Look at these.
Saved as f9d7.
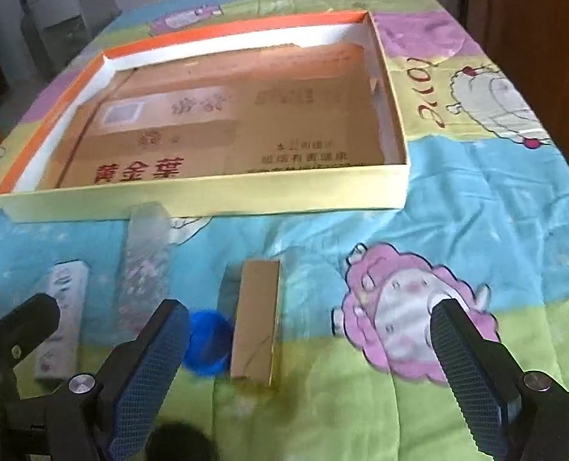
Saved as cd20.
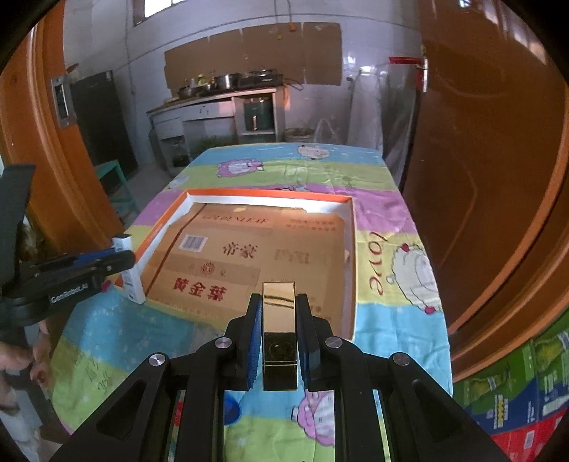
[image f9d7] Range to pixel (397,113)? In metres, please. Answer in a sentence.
It's about 0.212 meters away.
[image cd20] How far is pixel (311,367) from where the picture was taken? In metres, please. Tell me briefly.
Roughly 0.064 meters from the viewpoint.
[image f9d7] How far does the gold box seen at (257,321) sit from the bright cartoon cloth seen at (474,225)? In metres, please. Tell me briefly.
About 0.128 meters, straight-line.
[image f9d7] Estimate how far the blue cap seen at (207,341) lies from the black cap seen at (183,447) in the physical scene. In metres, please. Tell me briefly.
Around 0.054 meters.
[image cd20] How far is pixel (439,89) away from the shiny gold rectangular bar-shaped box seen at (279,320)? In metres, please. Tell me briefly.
Somewhere around 0.955 meters.
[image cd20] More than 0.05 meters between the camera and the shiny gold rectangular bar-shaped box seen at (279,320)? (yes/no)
Yes.
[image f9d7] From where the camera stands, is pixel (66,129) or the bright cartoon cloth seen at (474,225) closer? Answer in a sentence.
The bright cartoon cloth seen at (474,225) is closer.
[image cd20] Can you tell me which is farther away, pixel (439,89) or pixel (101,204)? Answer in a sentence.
Pixel (439,89) is further.
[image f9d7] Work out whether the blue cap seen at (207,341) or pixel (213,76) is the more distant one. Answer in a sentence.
Pixel (213,76), it's more distant.
